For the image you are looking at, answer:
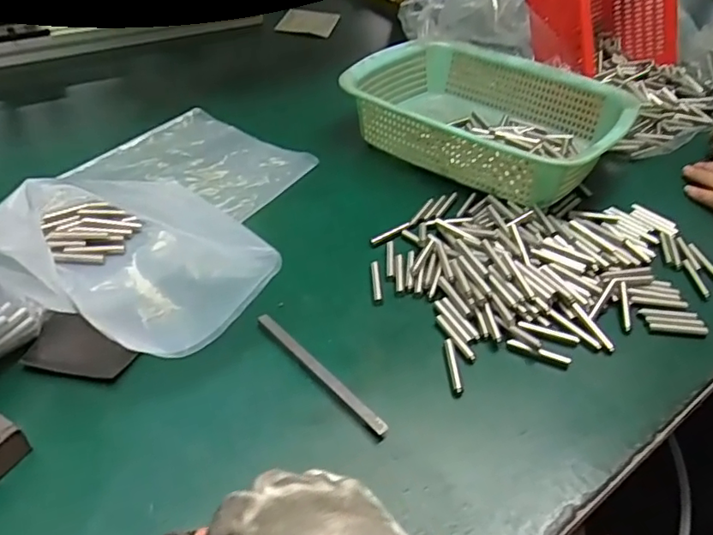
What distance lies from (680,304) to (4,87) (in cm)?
89.1

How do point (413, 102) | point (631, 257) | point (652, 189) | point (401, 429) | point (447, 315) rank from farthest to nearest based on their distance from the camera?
point (413, 102) → point (652, 189) → point (631, 257) → point (447, 315) → point (401, 429)

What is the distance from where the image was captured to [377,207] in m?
0.59

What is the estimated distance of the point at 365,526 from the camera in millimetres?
237

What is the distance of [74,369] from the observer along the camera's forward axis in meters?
0.41

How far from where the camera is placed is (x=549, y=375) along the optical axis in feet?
1.42

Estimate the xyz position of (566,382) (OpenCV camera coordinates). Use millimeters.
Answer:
(159, 87, 429)

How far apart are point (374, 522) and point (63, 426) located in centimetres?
24.5

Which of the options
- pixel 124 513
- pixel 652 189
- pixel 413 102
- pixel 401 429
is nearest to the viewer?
pixel 124 513

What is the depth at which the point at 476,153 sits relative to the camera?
1.912 feet

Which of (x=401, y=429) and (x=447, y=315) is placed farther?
(x=447, y=315)

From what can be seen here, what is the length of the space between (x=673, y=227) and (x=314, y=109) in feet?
2.26

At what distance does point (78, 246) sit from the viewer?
0.51m

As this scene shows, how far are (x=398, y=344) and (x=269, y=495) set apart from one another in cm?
22.0

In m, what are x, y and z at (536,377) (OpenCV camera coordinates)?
(0.136, 0.083, 0.430)

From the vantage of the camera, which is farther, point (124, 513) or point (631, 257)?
point (631, 257)

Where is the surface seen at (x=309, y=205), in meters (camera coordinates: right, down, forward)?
(-0.047, -0.063, 0.587)

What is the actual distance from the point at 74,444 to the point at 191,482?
8.4 cm

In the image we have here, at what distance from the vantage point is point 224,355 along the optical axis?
431 mm

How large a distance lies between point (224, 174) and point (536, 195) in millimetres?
328

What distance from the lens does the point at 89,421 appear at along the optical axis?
39.1cm

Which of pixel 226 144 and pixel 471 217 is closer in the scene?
pixel 471 217

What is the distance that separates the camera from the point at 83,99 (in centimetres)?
91.6
